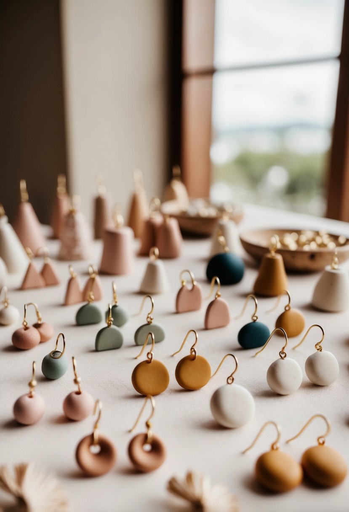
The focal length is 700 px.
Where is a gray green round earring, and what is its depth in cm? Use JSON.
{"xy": [55, 361], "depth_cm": 35.3}
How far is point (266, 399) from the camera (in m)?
0.34
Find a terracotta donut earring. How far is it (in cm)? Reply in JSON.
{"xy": [91, 447], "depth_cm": 29.7}
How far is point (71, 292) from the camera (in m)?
0.46
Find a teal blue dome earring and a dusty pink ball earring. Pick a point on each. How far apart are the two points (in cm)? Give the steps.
Teal blue dome earring: at (252, 329), depth ~ 38.9 cm
Dusty pink ball earring: at (30, 404), depth ~ 31.7 cm
Difference across the image ~ 11.3 cm
Depth difference = 38.9 - 31.7 = 7.2 cm
Distance = sqrt(difference across the image**2 + depth difference**2) = sqrt(11.3**2 + 7.2**2) = 13.4 cm
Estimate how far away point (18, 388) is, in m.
0.35
